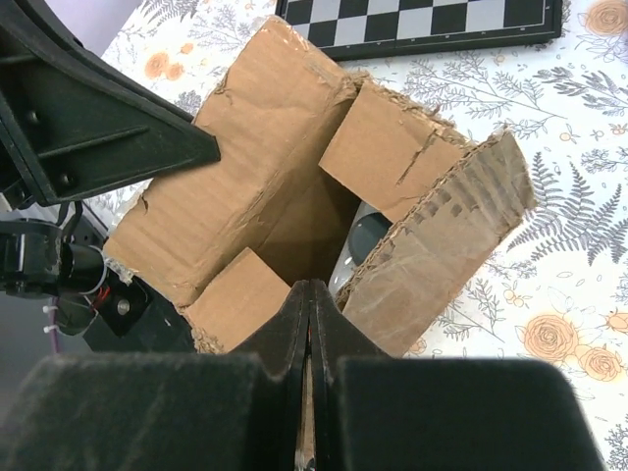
- From where the camera sits, does the spot at (287, 159) lie nearer than the spot at (497, 116)?
A) Yes
B) No
- A
- How long would a straight line from the spot at (328, 34) to the spot at (334, 234) be?
A) 1308 millimeters
B) 622 millimeters
C) 141 millimeters
D) 296 millimeters
- D
- Depth of the spot at (328, 34) from the viewer?
A) 754 millimeters
B) 452 millimeters
C) 1259 millimeters
- B
- need distance the spot at (497, 116) to the spot at (597, 266)
A) 558 millimeters
B) 308 millimeters
C) 170 millimeters
- C
